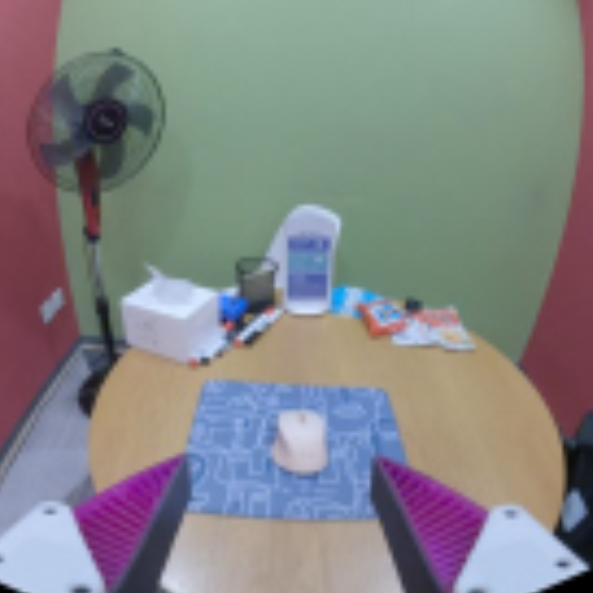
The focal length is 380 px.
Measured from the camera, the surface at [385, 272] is 1.654 m away.
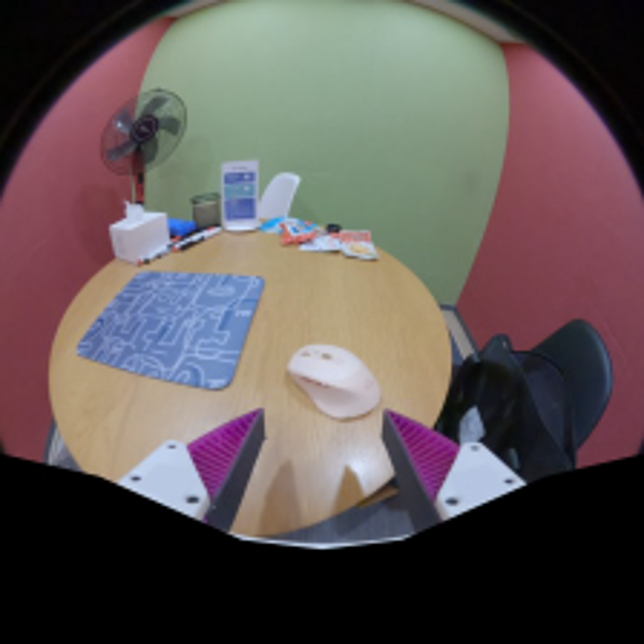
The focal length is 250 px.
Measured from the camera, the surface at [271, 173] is 1.204 m away.
